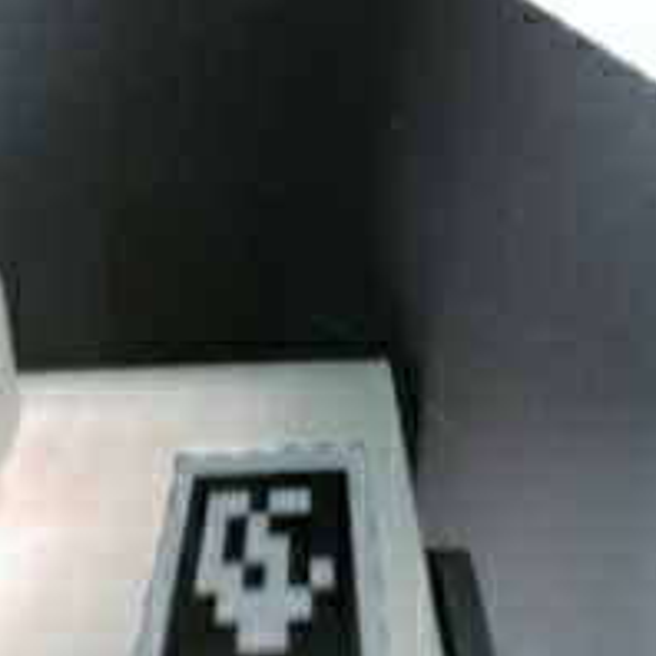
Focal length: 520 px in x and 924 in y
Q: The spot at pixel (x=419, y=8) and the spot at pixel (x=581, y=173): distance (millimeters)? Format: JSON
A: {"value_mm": 28}
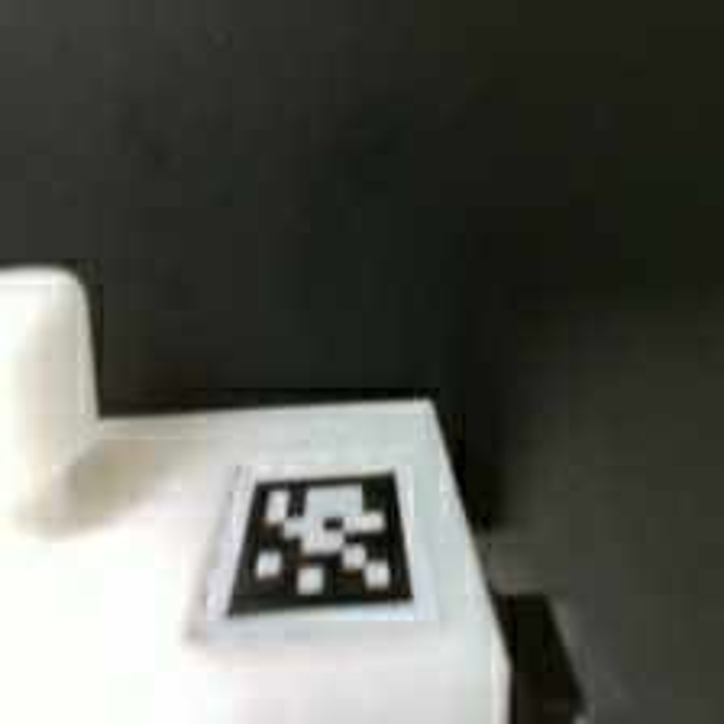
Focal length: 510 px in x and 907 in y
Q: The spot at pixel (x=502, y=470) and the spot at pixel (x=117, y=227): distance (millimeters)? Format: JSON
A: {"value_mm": 72}
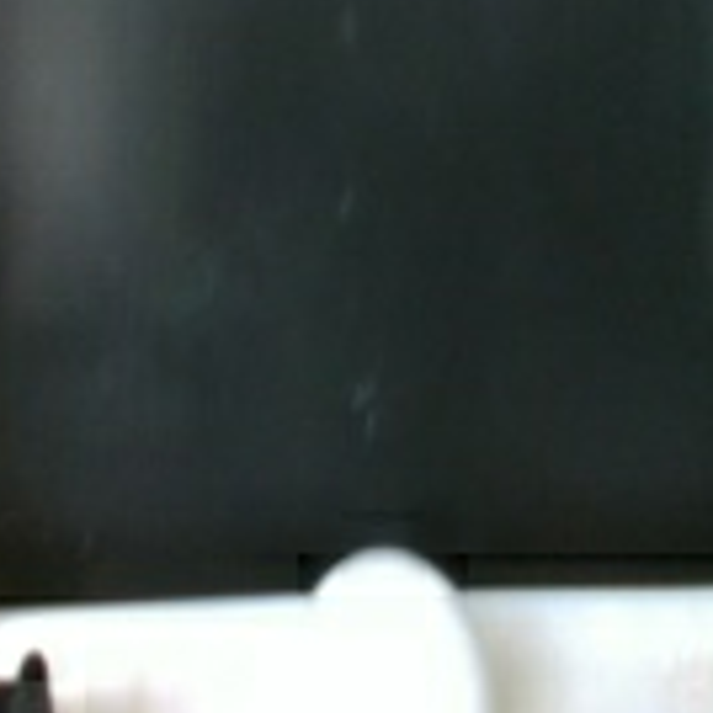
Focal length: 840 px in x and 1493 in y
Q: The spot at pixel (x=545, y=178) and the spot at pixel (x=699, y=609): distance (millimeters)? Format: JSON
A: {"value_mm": 38}
